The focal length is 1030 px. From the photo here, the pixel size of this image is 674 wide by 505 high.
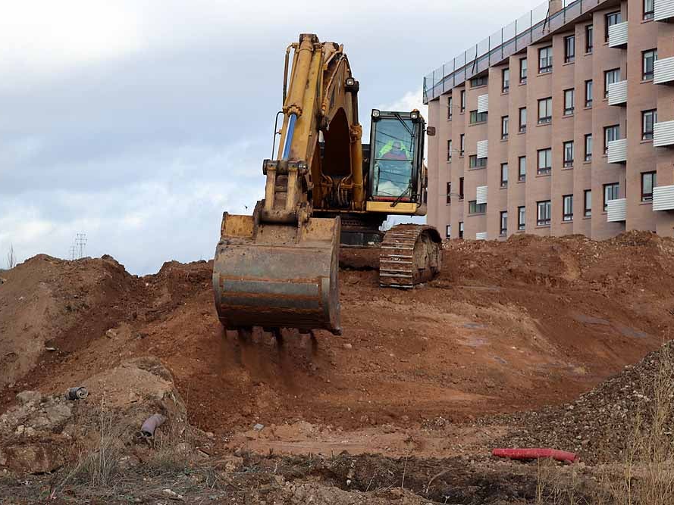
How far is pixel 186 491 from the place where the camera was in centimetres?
751

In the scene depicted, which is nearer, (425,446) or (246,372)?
(425,446)

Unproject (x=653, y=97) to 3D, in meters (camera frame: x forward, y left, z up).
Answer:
(46.94, -14.53, 7.13)

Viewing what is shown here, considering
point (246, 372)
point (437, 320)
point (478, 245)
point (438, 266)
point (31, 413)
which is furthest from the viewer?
point (478, 245)

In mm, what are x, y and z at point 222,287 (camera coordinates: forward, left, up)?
(12113, 1349, -411)

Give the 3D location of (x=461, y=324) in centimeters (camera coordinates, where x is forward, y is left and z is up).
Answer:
(1915, -232, -135)

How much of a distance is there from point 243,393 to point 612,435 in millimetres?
5277

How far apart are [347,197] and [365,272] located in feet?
5.89

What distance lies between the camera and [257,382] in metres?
14.0

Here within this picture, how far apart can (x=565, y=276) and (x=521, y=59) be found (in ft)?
116

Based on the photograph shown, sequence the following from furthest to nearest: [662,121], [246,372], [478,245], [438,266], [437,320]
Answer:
1. [662,121]
2. [478,245]
3. [438,266]
4. [437,320]
5. [246,372]

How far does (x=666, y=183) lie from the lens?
45315mm

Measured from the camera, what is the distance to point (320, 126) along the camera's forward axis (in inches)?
594

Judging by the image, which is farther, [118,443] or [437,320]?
[437,320]

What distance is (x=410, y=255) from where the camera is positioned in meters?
19.9

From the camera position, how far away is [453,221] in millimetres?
68249

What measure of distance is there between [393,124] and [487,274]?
16.2 feet

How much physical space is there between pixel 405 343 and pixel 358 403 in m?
3.19

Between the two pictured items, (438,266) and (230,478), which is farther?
(438,266)

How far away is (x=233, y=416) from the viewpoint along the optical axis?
12691 millimetres

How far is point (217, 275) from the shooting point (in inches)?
476

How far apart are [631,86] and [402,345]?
3449 centimetres

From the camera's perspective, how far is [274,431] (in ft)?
40.0
